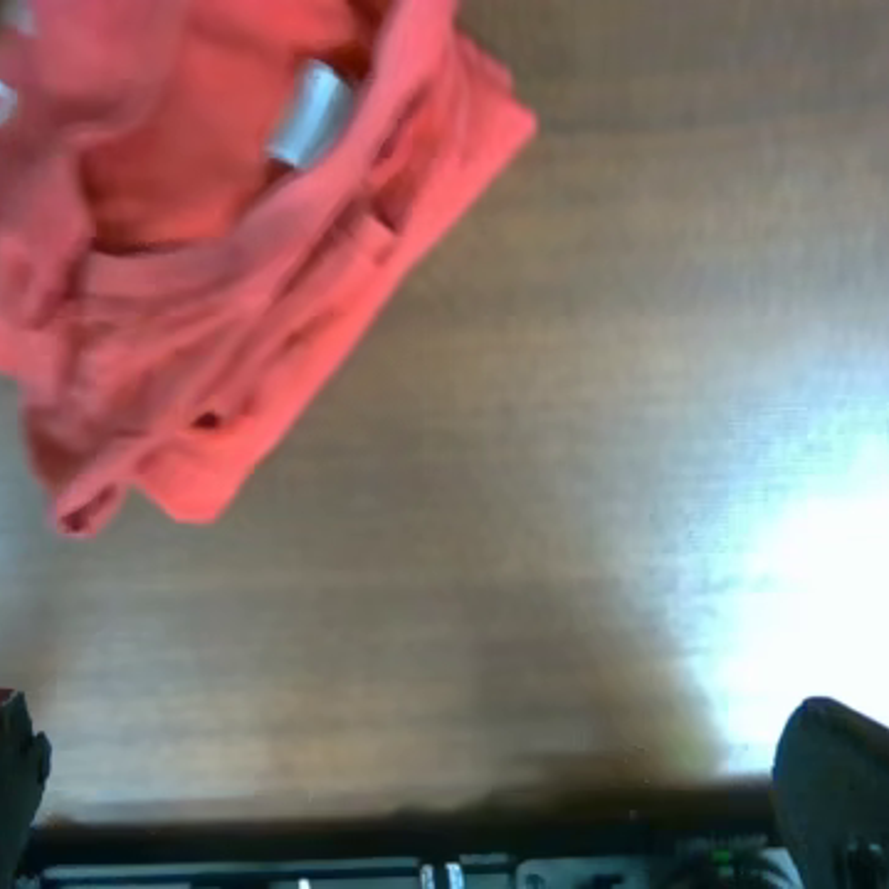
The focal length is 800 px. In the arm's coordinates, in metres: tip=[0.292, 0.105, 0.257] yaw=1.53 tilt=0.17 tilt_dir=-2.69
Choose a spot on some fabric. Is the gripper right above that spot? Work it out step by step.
Fabric: pixel (161, 272)
Spot straight below the gripper: (457, 357)
Error right in the image ≈ -0.097 m
Error up in the image ≈ 0.040 m
Image right, in the arm's axes = (cos(yaw), sin(yaw)) = (cos(1.53), sin(1.53)) = (0.041, 0.999)
Image up, in the arm's axes = (-sin(yaw), cos(yaw)) = (-0.999, 0.041)
Move = error right · image right + error up · image up = -0.097 · (0.041, 0.999) + 0.040 · (-0.999, 0.041) = (-0.044, -0.095) m
New position = tip + move = (0.292, 0.105) + (-0.044, -0.095) = (0.248, 0.010) m
Length of the move = √((-0.044)² + (-0.095)²) = 0.105 m
Lined up (within 0.02 m)? 0.105 ≥ 0.02, so no
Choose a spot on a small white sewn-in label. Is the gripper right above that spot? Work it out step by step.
Small white sewn-in label: pixel (322, 102)
Spot straight below the gripper: (457, 357)
Error right in the image ≈ -0.046 m
Error up in the image ≈ 0.094 m
Image right, in the arm's axes = (cos(yaw), sin(yaw)) = (cos(1.53), sin(1.53)) = (0.041, 0.999)
Image up, in the arm's axes = (-sin(yaw), cos(yaw)) = (-0.999, 0.041)
Move = error right · image right + error up · image up = -0.046 · (0.041, 0.999) + 0.094 · (-0.999, 0.041) = (-0.096, -0.042) m
New position = tip + move = (0.292, 0.105) + (-0.096, -0.042) = (0.196, 0.063) m
Length of the move = √((-0.096)² + (-0.042)²) = 0.105 m
Lined up (within 0.02 m)? 0.105 ≥ 0.02, so no
